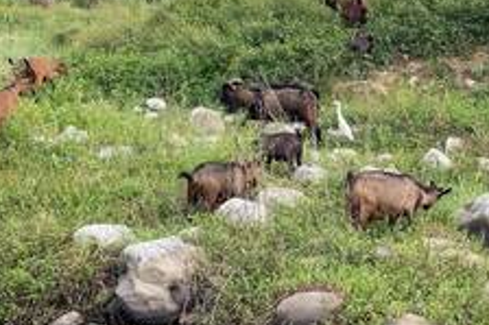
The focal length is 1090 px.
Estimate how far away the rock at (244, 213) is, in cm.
622.1
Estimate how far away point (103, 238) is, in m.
5.824
